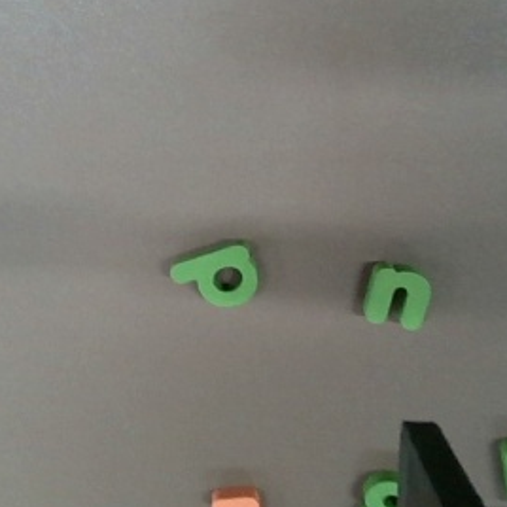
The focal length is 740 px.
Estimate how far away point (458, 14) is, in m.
0.27
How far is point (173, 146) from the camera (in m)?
0.29
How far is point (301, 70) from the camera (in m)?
0.28
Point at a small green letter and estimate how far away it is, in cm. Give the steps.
Position in the image: (222, 273)
Endpoints: (208, 252), (225, 306)
Apparent span = √((225 - 208)² + (306 - 252)²) = 57 px
Actual span ≈ 2.3 cm
Distance = focal length · actual span / apparent span = 740 · 2.3 / 57 = 29.9 cm
